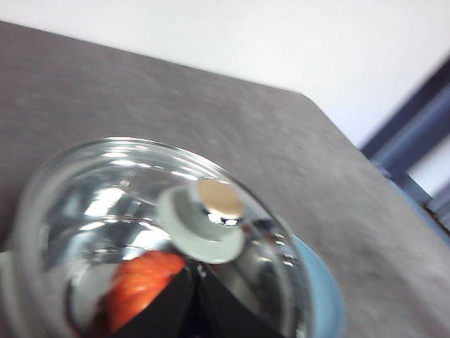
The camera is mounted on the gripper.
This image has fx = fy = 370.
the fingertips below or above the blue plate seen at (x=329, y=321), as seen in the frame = above
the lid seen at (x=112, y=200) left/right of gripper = left
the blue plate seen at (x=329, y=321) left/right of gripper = right
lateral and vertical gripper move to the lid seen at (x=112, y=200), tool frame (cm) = left 7.6 and down 5.1
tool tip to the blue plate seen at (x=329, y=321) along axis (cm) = 27.7
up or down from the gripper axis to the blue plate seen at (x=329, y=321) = down
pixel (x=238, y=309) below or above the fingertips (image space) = below
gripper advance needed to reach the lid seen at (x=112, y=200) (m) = 0.208
